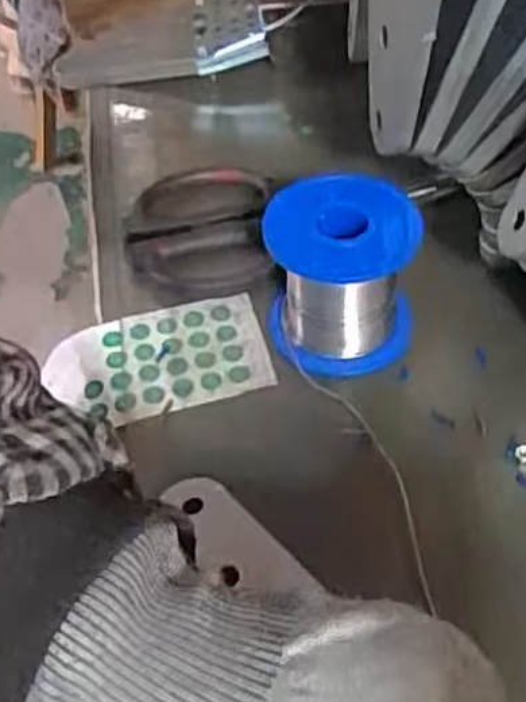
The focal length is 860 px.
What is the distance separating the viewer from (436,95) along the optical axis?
33.8 cm

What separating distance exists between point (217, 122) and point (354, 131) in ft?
0.276

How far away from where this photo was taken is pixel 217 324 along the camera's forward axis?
16.17 inches

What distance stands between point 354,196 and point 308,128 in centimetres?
14.4

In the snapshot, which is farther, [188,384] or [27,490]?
[188,384]

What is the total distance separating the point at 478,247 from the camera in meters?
0.429

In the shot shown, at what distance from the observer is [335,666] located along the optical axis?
0.650 ft

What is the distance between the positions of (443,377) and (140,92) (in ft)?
0.918

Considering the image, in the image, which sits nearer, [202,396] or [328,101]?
[202,396]

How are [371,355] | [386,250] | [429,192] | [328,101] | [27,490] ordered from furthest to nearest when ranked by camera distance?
[328,101] → [429,192] → [371,355] → [386,250] → [27,490]

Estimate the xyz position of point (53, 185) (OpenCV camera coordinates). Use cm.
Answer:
(-42.2, -33.3, 178.3)

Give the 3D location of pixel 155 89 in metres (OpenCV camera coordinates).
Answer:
(-0.065, -0.160, 0.538)

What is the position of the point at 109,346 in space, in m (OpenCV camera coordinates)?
(-0.072, -0.002, 0.411)

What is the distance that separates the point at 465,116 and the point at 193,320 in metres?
0.156

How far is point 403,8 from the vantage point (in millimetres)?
323

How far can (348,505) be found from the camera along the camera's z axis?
0.340m

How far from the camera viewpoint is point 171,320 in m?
0.414

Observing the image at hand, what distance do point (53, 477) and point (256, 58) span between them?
1.195 ft

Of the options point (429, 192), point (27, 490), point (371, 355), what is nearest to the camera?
point (27, 490)

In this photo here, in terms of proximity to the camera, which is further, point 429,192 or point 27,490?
point 429,192

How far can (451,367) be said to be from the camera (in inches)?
15.32

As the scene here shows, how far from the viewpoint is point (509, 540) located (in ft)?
1.089

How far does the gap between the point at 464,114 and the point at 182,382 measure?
0.548ft
